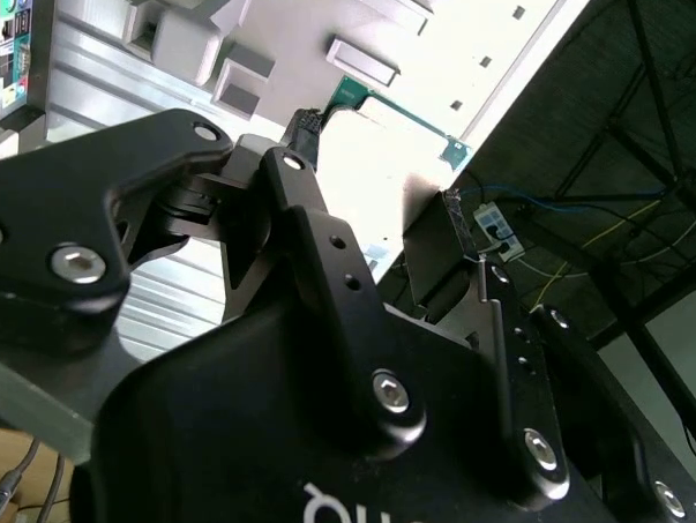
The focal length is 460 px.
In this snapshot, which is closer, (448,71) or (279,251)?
(279,251)

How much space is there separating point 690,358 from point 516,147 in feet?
2.765

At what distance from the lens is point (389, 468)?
0.066m

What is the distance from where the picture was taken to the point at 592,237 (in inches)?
57.34

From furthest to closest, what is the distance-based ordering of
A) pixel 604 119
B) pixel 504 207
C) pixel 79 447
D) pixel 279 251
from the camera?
pixel 504 207 > pixel 604 119 > pixel 279 251 > pixel 79 447

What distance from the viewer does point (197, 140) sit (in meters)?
0.102

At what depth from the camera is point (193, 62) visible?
0.226m

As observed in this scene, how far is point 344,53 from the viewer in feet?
1.130

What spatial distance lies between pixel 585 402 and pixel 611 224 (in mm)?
1532

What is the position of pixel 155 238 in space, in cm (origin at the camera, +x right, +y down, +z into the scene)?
(-4.3, -0.5, 10.2)

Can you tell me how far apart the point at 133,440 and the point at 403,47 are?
0.356m

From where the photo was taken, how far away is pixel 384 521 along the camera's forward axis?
6.0 cm

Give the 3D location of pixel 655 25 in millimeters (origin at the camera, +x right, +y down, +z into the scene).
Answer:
(735, -564, 1098)

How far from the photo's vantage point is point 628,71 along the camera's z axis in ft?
3.793

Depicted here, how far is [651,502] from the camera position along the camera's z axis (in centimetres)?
8.5

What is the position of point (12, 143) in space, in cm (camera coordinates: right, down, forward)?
(-25.8, -9.0, 34.1)

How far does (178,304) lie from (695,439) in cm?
115.0

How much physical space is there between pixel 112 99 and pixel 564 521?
1.405 ft

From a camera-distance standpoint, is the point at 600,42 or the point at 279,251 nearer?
the point at 279,251

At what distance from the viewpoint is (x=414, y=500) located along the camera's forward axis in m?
0.065

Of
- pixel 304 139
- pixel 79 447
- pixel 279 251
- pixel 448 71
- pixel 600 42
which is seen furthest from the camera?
pixel 600 42

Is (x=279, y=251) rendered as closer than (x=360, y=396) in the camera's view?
No
